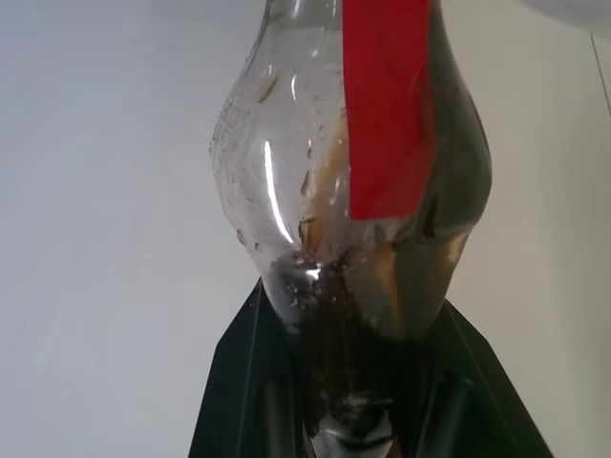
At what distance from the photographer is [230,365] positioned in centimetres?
6.2

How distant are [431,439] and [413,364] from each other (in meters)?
0.012

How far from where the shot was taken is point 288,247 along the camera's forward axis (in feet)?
0.202

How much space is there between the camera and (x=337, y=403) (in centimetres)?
6.8

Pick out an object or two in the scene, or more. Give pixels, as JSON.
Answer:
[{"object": "red label strip", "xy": [388, 104]}, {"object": "drink", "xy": [334, 314]}]

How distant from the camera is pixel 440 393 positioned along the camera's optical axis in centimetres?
6.3

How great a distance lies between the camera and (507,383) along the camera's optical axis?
64 millimetres

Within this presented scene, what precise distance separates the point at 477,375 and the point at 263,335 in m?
0.036

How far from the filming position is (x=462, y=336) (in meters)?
0.067

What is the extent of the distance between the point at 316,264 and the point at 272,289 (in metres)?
0.011

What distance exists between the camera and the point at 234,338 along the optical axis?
0.216ft

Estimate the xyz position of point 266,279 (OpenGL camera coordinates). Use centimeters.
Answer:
(-0.7, -0.9, -6.7)

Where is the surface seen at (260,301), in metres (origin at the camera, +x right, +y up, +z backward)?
(-0.009, -0.013, -0.072)

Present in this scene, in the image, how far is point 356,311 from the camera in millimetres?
63
